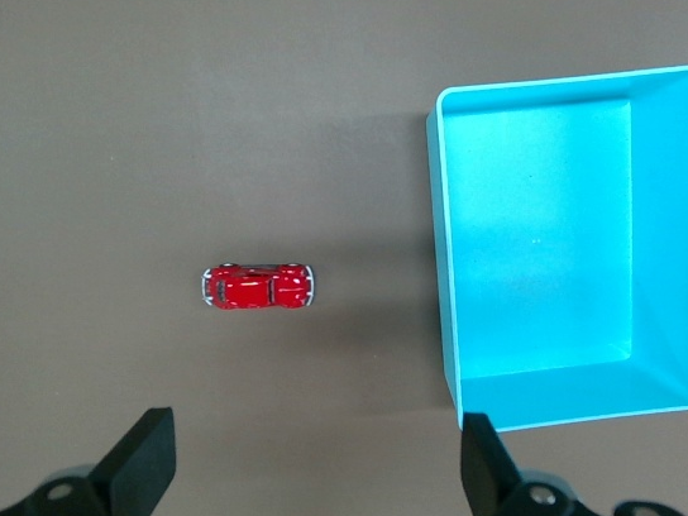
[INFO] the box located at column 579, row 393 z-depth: 502 millimeters
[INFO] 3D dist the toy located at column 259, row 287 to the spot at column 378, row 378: 175 millimeters
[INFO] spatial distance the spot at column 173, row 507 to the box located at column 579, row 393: 476 millimeters
